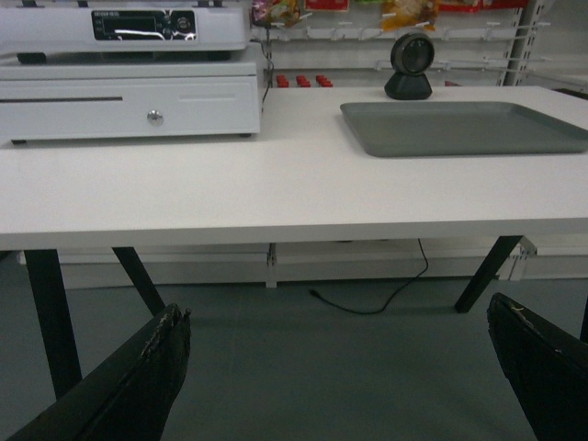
farther one between the point at (99, 219) and the point at (527, 384):
the point at (99, 219)
the point at (476, 296) depth:
124 centimeters
the point at (22, 141) distance from viewpoint:
58 centimeters
distance camera to the point at (240, 144):
58 centimeters
shallower of the point at (282, 153) and the point at (265, 129):
the point at (282, 153)
